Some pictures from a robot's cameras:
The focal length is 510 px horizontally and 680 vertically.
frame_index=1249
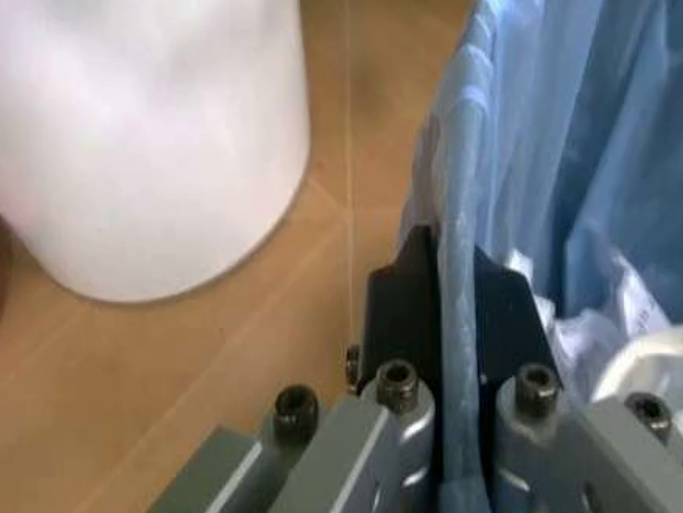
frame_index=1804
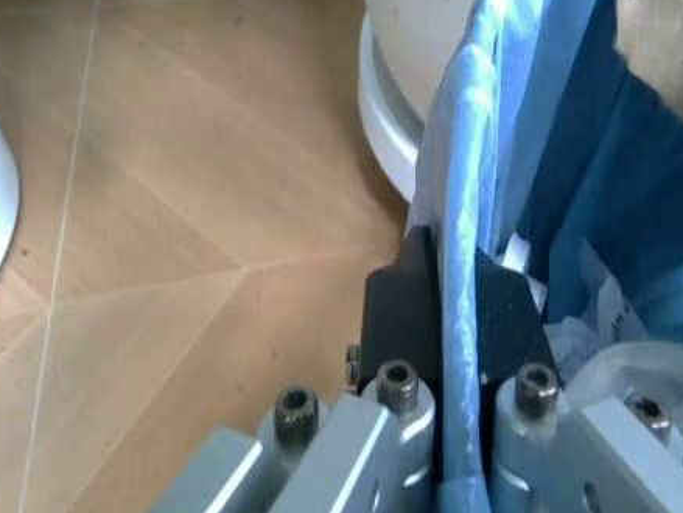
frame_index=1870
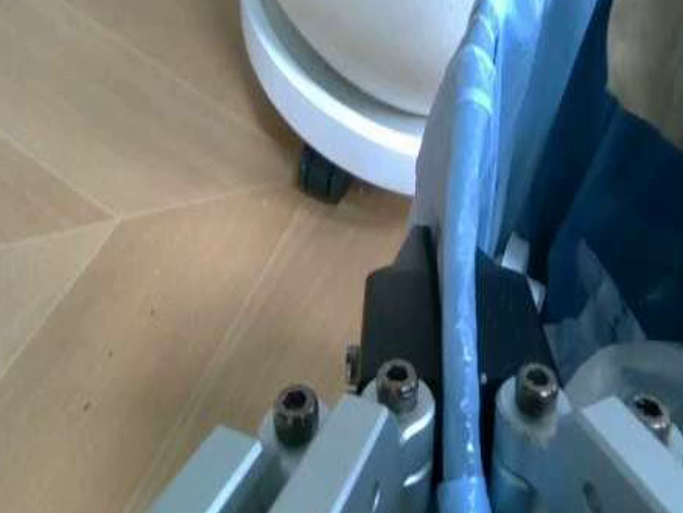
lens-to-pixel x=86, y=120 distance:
55.1 centimeters
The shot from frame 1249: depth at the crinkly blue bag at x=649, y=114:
20.1 centimeters
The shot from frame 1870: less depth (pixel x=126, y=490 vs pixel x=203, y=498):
Pixel x=203, y=498
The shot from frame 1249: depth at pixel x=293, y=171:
56.1 centimeters
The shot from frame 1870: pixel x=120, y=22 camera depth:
60.6 centimeters
